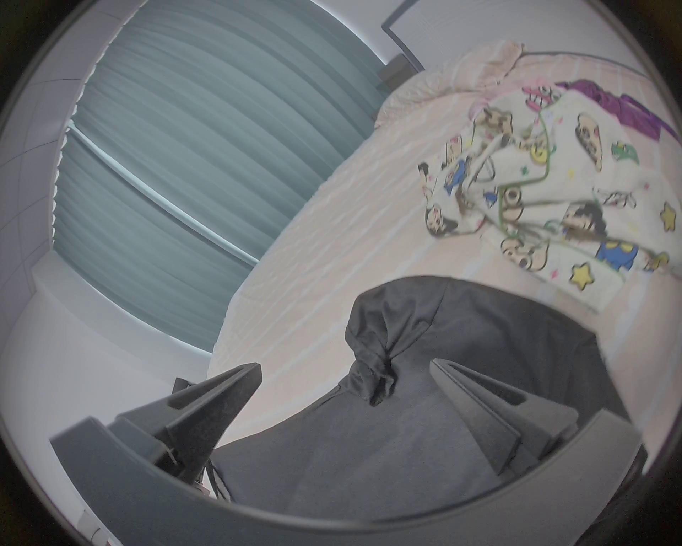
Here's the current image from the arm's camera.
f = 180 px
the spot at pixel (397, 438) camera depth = 13.2 centimeters
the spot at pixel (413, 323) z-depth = 18.1 centimeters
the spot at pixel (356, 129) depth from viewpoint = 109.1 centimeters
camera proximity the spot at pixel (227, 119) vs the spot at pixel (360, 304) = the spot at pixel (360, 304)
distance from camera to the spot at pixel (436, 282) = 17.0 centimeters
